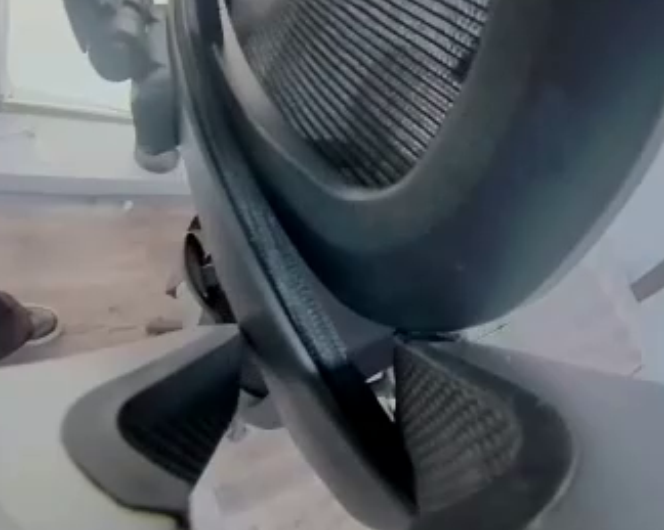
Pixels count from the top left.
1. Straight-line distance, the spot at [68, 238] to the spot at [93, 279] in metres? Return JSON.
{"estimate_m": 0.176}
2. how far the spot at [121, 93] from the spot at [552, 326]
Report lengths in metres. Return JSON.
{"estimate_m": 1.740}
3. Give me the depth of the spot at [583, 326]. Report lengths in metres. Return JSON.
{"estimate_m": 0.749}
